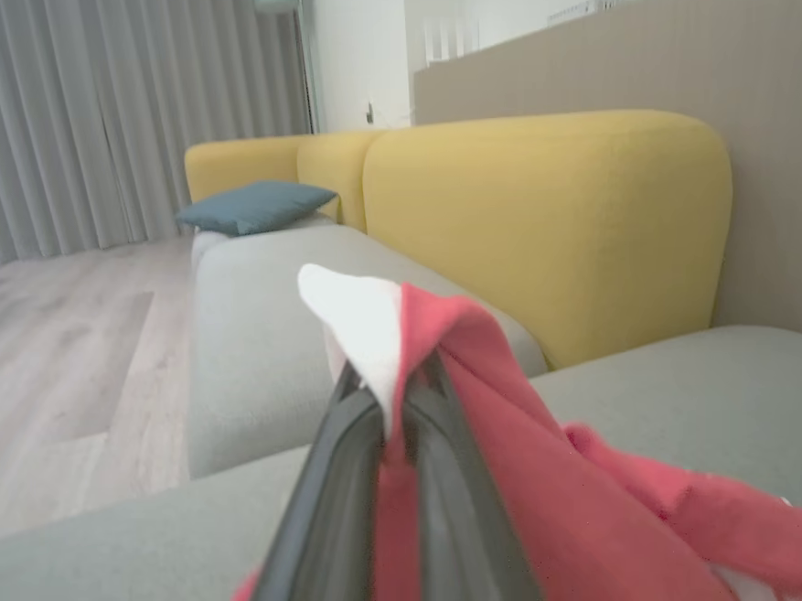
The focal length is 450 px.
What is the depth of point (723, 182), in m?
0.710
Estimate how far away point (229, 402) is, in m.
0.618
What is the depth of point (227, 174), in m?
2.677
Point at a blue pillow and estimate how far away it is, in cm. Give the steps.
Position in the image: (256, 204)
Edges: (179, 221), (336, 194)
Span in the image = √((336 − 179)² + (221 − 194)²) = 159 px
Real span ≈ 63.3 cm
Depth = focal length × real span / span in the image = 450 × 63.3 / 159 = 179.2 cm
